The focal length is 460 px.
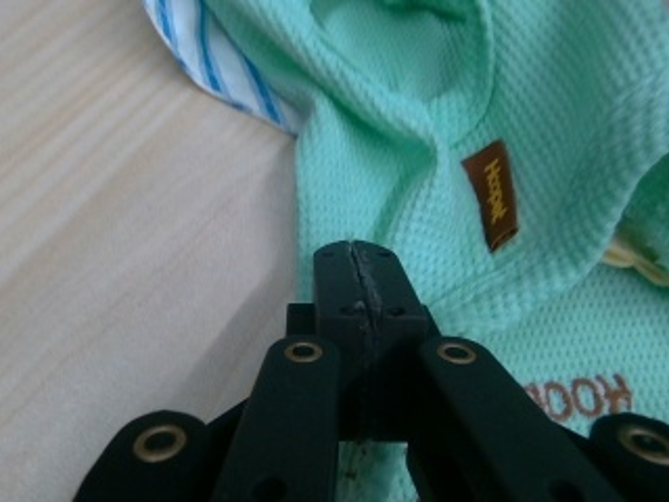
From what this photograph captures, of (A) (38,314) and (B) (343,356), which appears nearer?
(B) (343,356)

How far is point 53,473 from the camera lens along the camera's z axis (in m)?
0.10

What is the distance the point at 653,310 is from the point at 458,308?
0.07m

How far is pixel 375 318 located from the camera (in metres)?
0.08

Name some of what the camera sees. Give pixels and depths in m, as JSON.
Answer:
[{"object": "striped cloth", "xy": [218, 57], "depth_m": 0.143}, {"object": "garment", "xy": [559, 95], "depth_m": 0.134}]

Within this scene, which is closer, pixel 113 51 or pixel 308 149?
pixel 308 149

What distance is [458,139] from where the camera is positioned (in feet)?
0.43

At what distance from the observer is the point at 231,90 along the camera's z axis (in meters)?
0.14

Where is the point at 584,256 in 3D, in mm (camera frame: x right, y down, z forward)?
(53, 1, 98)

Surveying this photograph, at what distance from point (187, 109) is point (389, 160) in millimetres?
64

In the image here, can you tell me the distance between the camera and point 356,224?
0.11 metres

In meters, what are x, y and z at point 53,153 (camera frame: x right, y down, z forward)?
(-0.081, -0.028, 0.126)

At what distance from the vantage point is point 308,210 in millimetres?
114

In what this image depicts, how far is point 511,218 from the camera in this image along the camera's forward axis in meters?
0.12

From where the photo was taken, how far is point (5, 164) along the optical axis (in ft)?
0.40

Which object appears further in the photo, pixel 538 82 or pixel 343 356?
pixel 538 82

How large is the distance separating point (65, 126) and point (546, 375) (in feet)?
0.47

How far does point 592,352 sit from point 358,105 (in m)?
0.08
